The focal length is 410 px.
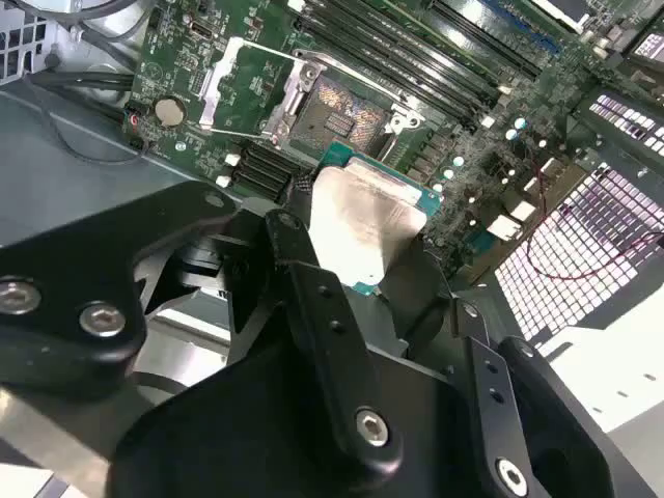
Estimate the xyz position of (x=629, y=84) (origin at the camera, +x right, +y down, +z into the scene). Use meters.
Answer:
(0.163, -0.088, 0.221)

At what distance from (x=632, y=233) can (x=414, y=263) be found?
6.89 inches

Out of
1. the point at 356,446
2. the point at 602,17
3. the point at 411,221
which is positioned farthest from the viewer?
the point at 602,17

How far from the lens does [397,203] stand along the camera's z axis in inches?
5.57

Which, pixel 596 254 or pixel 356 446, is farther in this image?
pixel 596 254

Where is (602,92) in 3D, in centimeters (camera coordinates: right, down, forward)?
(18.3, -10.3, 27.3)

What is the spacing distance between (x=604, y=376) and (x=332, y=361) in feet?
1.79

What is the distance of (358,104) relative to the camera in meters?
0.29

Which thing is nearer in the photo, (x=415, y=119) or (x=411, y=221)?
(x=411, y=221)

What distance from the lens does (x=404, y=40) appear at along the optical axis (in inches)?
10.55

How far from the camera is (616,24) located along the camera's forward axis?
229 mm

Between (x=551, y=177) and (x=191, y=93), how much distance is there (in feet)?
0.90

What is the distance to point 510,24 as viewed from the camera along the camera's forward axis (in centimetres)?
26.3

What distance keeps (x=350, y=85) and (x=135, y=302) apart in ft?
0.84

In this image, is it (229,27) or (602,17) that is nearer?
(602,17)

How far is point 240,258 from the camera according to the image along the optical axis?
0.11m

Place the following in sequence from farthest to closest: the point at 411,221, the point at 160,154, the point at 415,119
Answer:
the point at 160,154 → the point at 415,119 → the point at 411,221

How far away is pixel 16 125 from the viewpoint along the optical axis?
10.74 inches

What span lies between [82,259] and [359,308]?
0.26 meters

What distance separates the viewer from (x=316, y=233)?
0.476ft

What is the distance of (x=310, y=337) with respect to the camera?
0.07 meters

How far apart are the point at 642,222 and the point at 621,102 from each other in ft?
0.26

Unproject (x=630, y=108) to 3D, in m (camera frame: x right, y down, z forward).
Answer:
(0.180, -0.083, 0.245)
